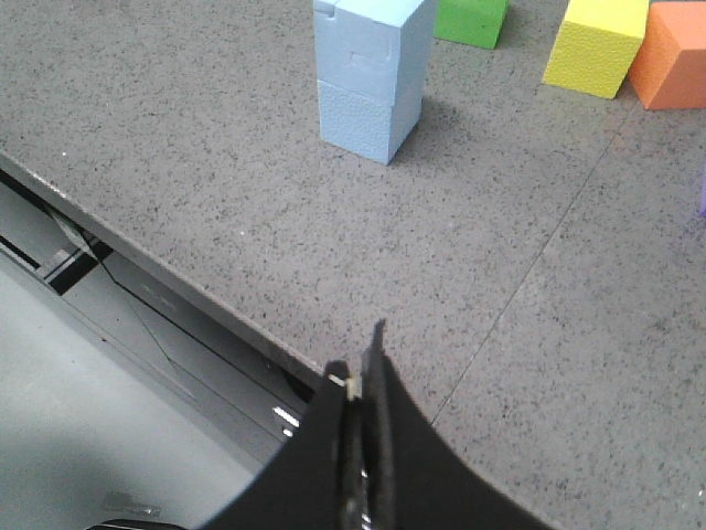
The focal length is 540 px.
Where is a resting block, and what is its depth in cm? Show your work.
Position in the image: (601, 32)
Edges: (560, 30), (634, 53)
Apparent span = √((634 - 560)² + (53 - 30)²) = 77 px
Actual span ≈ 5.9 cm
Distance = focal length · actual span / apparent span = 540 · 5.9 / 77 = 41.4 cm
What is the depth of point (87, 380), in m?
1.172
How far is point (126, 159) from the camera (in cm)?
42.0
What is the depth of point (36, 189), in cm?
42.7
